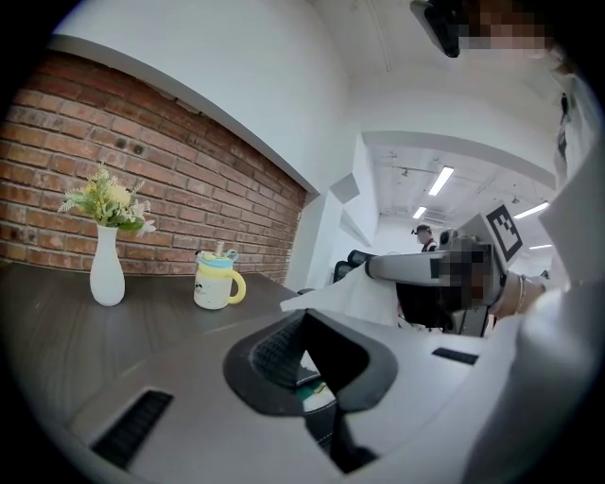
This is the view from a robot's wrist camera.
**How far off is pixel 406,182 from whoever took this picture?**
311.3 centimetres

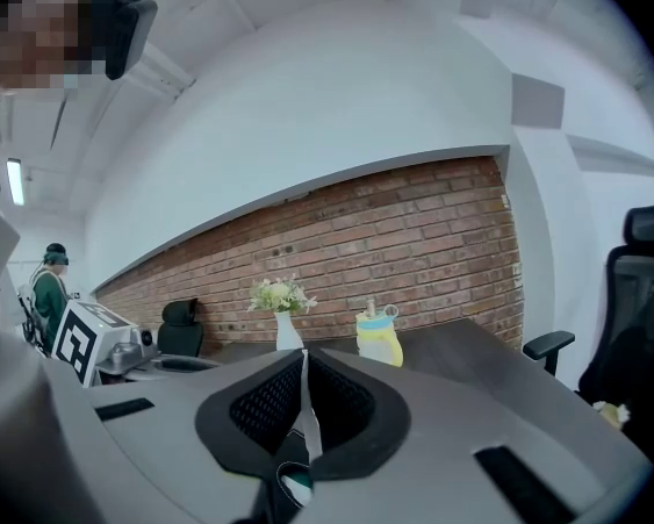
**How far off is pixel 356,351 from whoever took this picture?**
61.1 centimetres

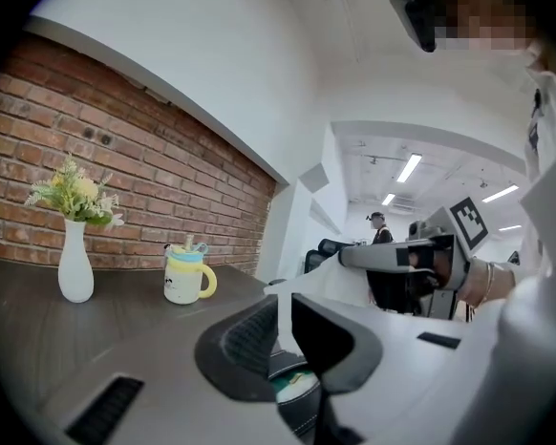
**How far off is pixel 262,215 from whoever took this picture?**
110.9 centimetres

